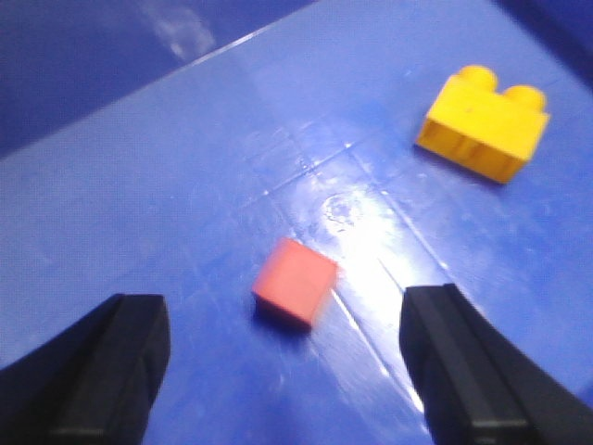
Operator: For someone looking through this camera's viewfinder, is the yellow block at (486, 130) on their left or right?
(1) right (2) left
Robot: 1
Operator: Is the yellow block at (486, 130) neither right of the centre nor in the exact middle of the photo?
(1) no (2) yes
Robot: 1
